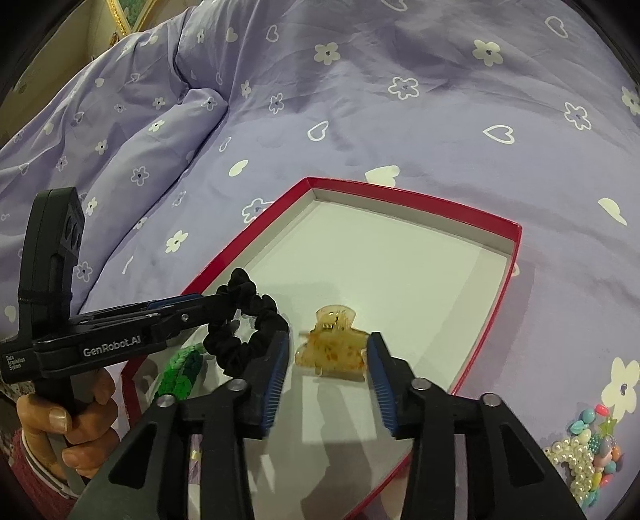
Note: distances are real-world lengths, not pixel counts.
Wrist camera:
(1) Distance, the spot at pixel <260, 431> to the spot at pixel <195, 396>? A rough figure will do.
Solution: approx. 13 centimeters
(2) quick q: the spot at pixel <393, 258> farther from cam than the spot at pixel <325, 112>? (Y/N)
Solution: N
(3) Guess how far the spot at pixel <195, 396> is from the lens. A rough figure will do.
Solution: approx. 16 centimeters
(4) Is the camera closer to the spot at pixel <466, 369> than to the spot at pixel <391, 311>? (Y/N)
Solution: Y
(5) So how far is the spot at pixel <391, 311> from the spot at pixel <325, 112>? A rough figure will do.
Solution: approx. 31 centimeters
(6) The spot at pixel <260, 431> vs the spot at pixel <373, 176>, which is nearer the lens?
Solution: the spot at pixel <260, 431>
